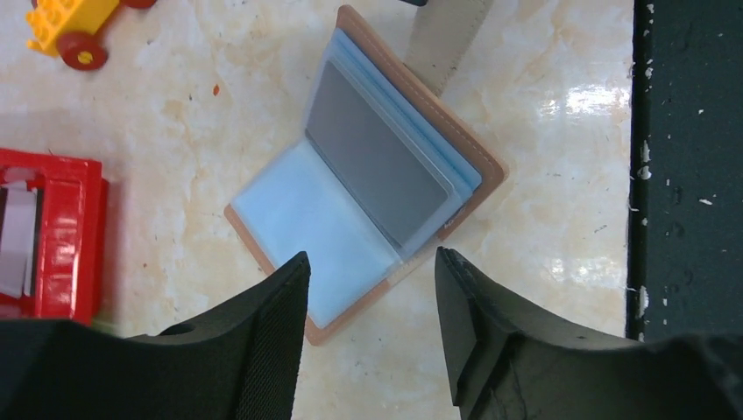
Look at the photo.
Is the gripper lined up with the card holder located at (x=362, y=196) to within 1.4cm? Reply YES or NO. NO
Camera-to-card holder located at (x=362, y=196) range? around 20.7cm
